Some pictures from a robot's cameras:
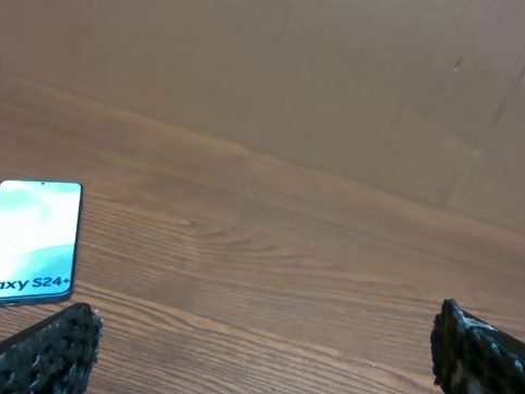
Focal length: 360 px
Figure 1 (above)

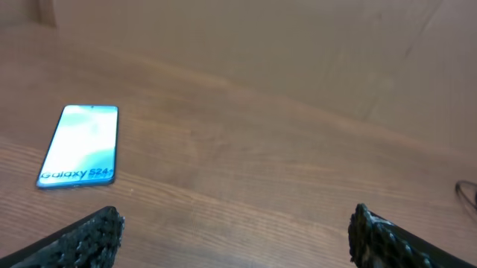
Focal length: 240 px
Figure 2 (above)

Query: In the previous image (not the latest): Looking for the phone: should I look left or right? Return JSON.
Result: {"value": "left"}
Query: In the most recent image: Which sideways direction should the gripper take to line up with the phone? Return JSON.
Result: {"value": "left"}
